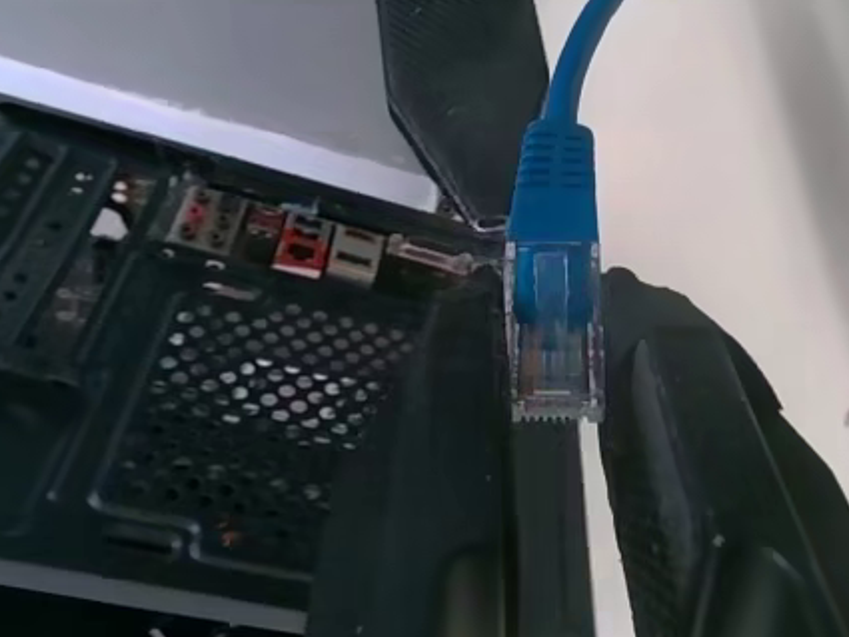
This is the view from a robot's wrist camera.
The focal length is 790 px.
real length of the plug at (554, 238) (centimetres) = 3.6
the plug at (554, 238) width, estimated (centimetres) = 1.0
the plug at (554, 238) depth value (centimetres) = 8.9
